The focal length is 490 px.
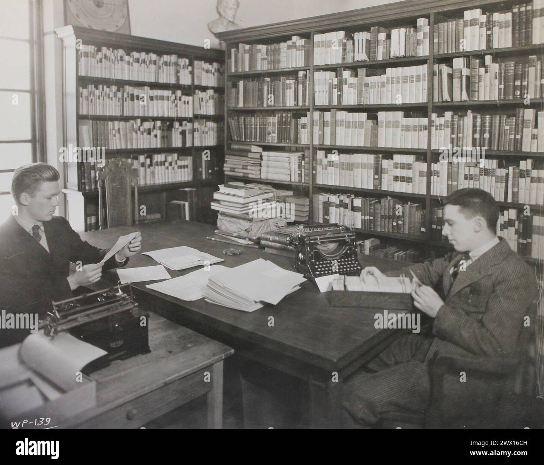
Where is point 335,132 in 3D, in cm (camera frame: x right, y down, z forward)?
(52, -82, 400)

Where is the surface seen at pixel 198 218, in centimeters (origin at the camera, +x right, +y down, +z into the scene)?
(-74, -14, 488)

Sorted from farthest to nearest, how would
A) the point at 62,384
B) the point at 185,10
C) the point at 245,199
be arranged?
the point at 185,10 > the point at 245,199 > the point at 62,384

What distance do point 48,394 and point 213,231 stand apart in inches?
74.9

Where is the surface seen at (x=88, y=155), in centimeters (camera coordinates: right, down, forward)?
(-153, -64, 406)

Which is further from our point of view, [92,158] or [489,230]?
[92,158]

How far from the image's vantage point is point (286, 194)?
4401 mm

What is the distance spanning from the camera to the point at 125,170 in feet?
12.4

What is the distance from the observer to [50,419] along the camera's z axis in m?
1.22

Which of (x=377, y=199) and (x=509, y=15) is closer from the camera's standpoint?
(x=509, y=15)

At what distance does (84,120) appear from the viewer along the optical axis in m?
4.01

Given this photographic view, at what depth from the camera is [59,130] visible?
4.01 metres

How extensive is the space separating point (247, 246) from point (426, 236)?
1502 mm

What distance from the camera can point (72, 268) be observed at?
102 inches

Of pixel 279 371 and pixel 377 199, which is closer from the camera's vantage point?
pixel 279 371

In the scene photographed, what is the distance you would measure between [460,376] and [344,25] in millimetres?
2996

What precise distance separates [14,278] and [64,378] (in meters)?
0.76

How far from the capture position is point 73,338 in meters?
1.48

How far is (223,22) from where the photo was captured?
492 centimetres

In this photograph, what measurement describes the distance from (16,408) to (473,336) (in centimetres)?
136

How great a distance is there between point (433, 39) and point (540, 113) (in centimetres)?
88

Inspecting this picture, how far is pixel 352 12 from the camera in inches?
143

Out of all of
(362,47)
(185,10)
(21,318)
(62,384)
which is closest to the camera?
(62,384)
